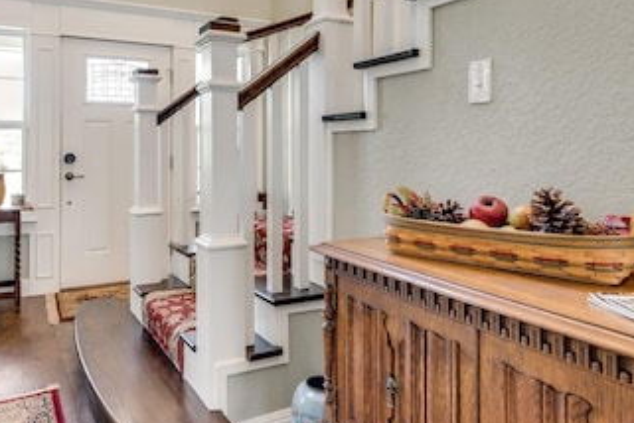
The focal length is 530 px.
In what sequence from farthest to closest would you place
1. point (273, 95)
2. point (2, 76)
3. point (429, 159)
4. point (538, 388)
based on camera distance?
point (2, 76)
point (273, 95)
point (429, 159)
point (538, 388)

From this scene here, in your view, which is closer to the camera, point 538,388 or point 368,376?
point 538,388

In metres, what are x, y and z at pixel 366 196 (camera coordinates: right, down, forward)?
(0.17, -0.06, 1.94)

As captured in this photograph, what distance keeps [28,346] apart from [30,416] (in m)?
0.85

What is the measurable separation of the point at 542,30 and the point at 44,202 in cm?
358

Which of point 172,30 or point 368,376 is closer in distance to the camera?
point 368,376

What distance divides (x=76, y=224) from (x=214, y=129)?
2620mm

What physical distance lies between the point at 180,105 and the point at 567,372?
2.26 m

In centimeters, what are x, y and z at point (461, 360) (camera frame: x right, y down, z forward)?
(24, 25, 98)

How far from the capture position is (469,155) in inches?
61.4

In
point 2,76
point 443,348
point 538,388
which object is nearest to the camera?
point 538,388

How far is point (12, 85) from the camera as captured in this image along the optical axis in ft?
11.9

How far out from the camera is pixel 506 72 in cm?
143

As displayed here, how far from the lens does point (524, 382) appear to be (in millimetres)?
872

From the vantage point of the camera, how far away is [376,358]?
3.85 ft

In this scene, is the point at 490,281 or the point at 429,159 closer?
the point at 490,281

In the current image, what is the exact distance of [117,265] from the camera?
165 inches

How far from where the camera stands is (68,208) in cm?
389

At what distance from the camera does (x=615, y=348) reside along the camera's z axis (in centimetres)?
72

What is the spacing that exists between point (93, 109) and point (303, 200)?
8.84 ft

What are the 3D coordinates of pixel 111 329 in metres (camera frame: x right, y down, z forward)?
(-1.04, 0.58, 2.65)

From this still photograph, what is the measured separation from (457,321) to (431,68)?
2.98 feet

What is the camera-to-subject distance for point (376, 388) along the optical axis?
1187 mm
